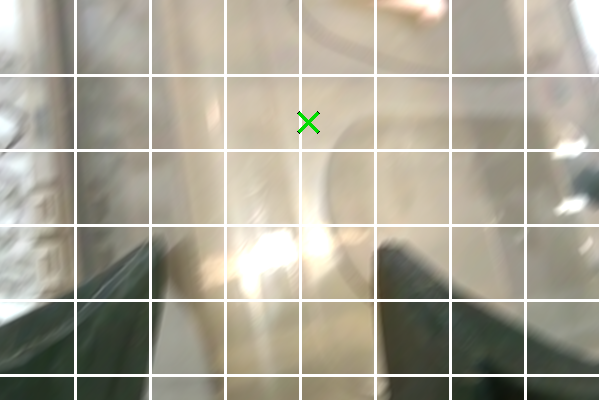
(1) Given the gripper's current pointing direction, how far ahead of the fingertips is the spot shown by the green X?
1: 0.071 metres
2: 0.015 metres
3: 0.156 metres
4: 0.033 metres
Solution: 4
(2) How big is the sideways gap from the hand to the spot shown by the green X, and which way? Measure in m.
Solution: right: 0.009 metres
